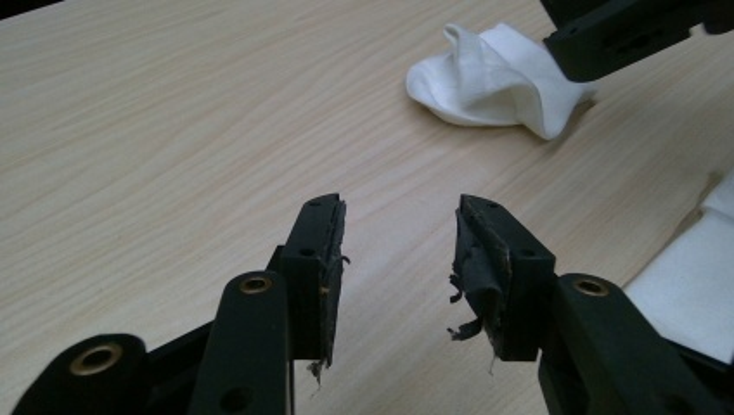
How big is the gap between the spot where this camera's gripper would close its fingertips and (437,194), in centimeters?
7.9

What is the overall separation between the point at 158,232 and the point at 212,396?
0.153 meters

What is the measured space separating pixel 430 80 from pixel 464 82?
0.027m

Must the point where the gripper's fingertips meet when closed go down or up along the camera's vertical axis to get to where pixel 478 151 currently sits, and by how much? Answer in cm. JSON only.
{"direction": "up", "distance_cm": 3.8}

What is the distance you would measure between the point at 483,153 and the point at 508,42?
0.088 metres

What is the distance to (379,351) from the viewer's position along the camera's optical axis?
14.4cm

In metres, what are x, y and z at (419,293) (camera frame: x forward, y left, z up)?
(0.157, -0.022, -0.036)

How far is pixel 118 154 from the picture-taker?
211 mm

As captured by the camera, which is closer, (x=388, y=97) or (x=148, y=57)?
(x=388, y=97)

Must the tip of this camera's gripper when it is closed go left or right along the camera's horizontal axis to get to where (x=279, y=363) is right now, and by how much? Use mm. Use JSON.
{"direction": "left", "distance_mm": 23}

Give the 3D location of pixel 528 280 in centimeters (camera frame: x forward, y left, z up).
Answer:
(6.9, -3.0, -1.4)

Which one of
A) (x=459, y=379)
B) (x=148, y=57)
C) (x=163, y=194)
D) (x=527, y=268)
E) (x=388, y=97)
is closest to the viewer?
(x=527, y=268)

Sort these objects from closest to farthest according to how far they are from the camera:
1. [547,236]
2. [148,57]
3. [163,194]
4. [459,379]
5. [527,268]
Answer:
[527,268], [459,379], [547,236], [163,194], [148,57]

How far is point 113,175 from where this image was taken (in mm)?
202

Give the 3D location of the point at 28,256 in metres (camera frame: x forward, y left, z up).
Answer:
(0.174, 0.158, -0.023)

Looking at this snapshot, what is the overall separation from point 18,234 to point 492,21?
12.58 inches

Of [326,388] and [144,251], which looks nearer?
[326,388]

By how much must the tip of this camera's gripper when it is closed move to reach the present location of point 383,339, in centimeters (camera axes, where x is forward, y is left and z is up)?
(3.3, 0.3, -4.4)

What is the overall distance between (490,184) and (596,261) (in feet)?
0.191

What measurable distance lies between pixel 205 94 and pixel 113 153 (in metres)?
0.064

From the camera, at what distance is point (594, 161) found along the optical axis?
0.642 ft

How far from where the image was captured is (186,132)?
22.0 centimetres

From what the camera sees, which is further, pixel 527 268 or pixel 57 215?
pixel 57 215

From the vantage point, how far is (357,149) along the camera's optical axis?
20.7 cm

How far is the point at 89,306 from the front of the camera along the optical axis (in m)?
0.159

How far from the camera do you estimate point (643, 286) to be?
0.495 ft

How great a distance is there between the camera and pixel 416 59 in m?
0.254
